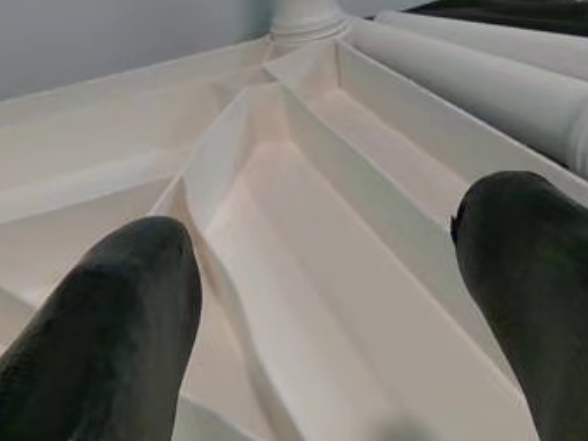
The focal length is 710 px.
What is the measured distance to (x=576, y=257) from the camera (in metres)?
0.08

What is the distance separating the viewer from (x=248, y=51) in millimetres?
452

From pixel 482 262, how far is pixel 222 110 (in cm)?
31.7

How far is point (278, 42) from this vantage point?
44.7cm

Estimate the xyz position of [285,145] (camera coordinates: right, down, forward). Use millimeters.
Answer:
(-4, -38, 362)

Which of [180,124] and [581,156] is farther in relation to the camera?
[180,124]

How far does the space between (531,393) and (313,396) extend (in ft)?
0.42

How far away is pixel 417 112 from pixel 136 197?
13.6 centimetres

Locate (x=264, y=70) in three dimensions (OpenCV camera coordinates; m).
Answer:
(-0.017, -0.089, 0.419)

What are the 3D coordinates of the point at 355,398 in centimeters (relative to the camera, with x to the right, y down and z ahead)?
(1.7, 5.0, 20.7)

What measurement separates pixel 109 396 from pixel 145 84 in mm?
388

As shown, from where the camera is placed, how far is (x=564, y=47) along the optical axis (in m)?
0.35

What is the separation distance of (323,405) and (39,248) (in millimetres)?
147

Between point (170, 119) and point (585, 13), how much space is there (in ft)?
1.02

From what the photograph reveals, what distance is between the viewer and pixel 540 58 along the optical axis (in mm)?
352

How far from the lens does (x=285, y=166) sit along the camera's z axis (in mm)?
341

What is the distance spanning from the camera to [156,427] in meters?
0.08

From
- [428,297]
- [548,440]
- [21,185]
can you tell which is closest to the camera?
[548,440]

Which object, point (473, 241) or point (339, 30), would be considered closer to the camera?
point (473, 241)

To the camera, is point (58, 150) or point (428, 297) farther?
point (58, 150)

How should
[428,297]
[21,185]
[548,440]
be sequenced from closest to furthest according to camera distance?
[548,440] < [428,297] < [21,185]

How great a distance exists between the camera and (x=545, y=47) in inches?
14.17

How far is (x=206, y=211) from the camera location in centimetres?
30.9
